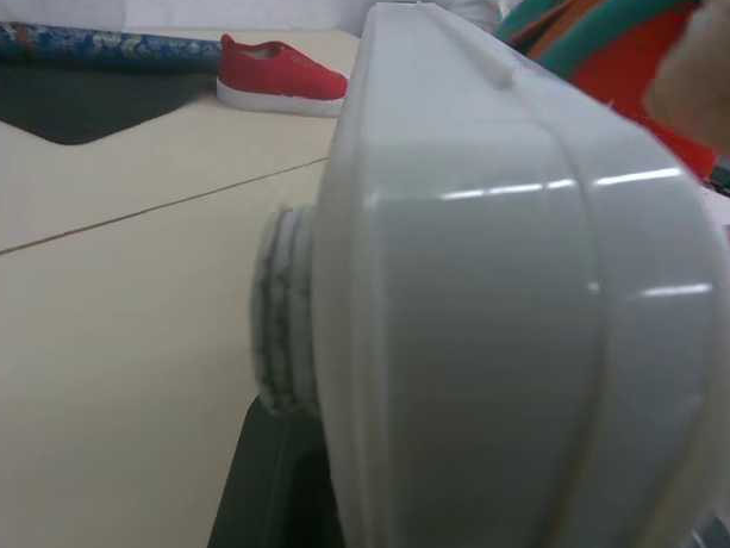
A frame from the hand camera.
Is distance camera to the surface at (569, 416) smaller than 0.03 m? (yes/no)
No.
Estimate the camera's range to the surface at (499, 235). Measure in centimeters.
It's roughly 4.9 cm from the lens.
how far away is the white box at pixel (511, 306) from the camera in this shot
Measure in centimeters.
It's about 4.8 cm away.
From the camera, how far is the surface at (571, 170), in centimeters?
Around 5.3 cm.
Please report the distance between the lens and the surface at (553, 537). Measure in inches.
Maybe 2.0 in.
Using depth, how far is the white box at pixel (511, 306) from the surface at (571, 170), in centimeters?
They're about 1.8 cm apart.
